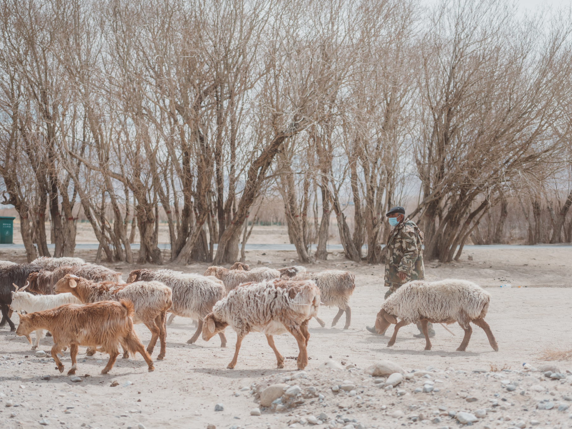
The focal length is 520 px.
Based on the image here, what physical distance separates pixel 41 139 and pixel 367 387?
1387cm

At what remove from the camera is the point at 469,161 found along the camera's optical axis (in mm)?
18477

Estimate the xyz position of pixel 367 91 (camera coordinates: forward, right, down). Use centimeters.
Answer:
(1718, 267, -402)

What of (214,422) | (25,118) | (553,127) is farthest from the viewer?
(553,127)

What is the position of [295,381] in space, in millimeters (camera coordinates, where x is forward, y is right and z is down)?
(5066, 88, 1614)

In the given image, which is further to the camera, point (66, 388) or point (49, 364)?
point (49, 364)

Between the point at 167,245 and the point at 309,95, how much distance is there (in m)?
19.9

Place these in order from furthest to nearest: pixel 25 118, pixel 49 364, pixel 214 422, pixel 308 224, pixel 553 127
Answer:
pixel 308 224
pixel 553 127
pixel 25 118
pixel 49 364
pixel 214 422

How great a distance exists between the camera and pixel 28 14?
16.8m

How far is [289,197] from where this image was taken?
18243 millimetres

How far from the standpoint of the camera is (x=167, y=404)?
485 cm

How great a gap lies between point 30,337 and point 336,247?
1962 cm

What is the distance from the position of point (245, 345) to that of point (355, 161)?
418 inches

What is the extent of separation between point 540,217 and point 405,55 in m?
17.3

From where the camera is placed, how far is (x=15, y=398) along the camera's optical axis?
4764mm

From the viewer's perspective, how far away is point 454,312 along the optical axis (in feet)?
24.1

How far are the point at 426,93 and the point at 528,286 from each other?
27.7 feet

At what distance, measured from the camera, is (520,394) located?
4.34 m

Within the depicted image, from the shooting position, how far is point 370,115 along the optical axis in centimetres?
1663

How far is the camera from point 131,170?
16.5m

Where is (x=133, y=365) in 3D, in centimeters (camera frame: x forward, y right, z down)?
(623, -184, 181)

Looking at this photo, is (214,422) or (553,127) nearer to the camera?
(214,422)

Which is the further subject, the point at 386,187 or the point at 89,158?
the point at 386,187
